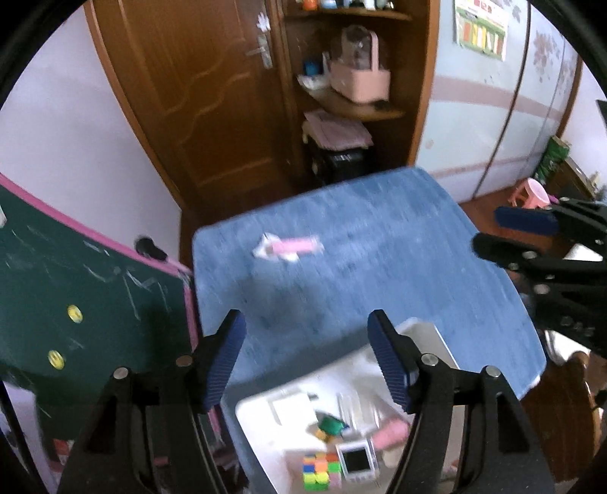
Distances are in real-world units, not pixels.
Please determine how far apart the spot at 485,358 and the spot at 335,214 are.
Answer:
453 millimeters
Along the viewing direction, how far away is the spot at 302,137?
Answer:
1306 millimeters
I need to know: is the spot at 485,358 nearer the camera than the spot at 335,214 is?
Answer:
Yes
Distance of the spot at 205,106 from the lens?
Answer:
977 millimeters
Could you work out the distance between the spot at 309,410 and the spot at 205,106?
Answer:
1330 millimeters
